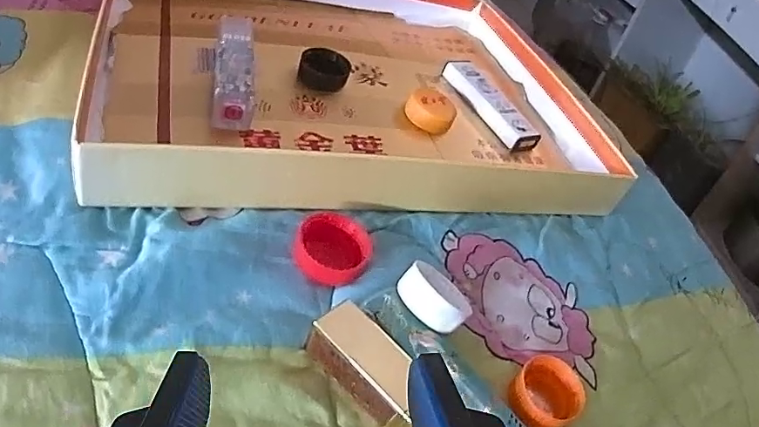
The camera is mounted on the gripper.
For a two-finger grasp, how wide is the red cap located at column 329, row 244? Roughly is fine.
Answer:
Probably around 32 mm.
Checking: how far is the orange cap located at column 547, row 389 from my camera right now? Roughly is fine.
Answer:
Approximately 199 mm.
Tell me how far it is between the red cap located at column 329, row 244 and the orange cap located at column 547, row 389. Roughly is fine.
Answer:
The distance is about 111 mm.
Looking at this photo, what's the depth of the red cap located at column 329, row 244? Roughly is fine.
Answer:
I'd estimate 225 mm.
